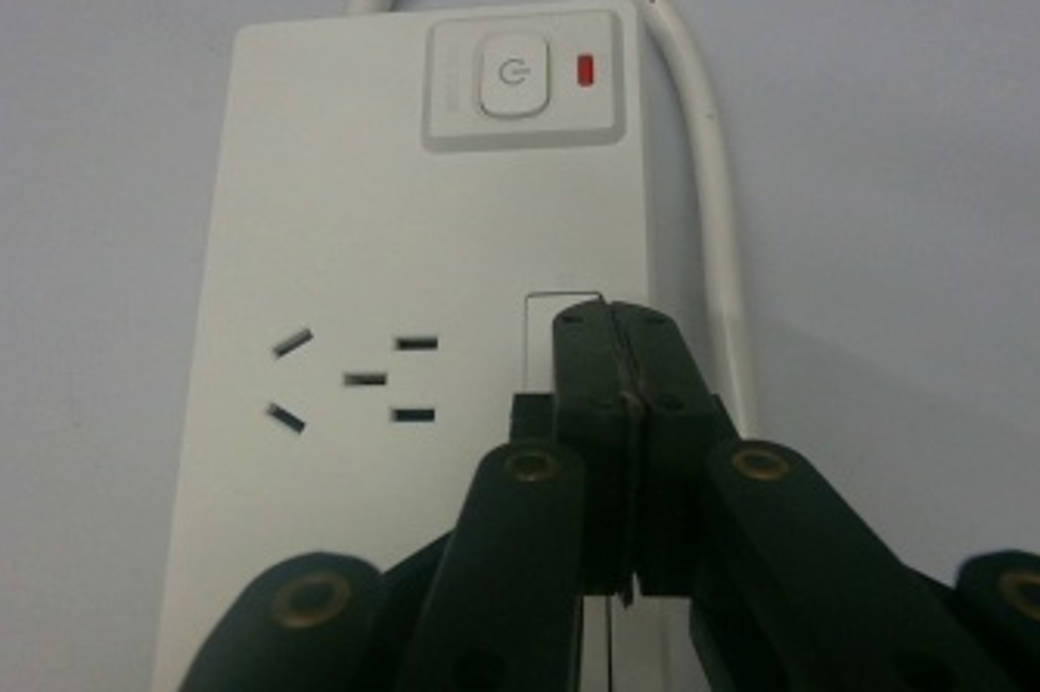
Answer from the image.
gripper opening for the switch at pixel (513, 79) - 13 mm
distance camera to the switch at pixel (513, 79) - 127 mm
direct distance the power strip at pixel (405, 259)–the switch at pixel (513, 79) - 40 mm
